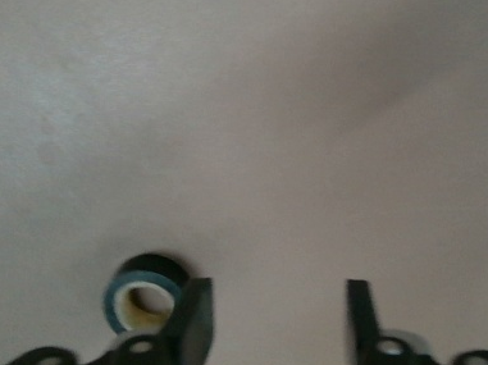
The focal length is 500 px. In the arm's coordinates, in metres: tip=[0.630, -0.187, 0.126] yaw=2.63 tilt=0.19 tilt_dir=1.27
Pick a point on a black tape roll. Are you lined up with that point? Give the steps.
Black tape roll: at (145, 293)
Spot straight below the gripper: (281, 187)
Offset right in the picture ≈ -0.087 m
Offset up in the picture ≈ -0.068 m
Picture right, in the arm's axes = (cos(yaw), sin(yaw)) = (cos(2.63), sin(2.63)) = (-0.872, 0.490)
Picture up, in the arm's axes = (-sin(yaw), cos(yaw)) = (-0.490, -0.872)
Move = offset right × picture right + offset up × picture up = -0.087 × (-0.872, 0.490) + (-0.068) × (-0.490, -0.872) = (0.109, 0.017) m
Goal = tip + move = (0.630, -0.187) + (0.109, 0.017) = (0.739, -0.170) m
Distance to move = √(0.109² + 0.017²) = 0.110 m
Lined up (within 0.02 m)? 0.110 ≥ 0.02, so no
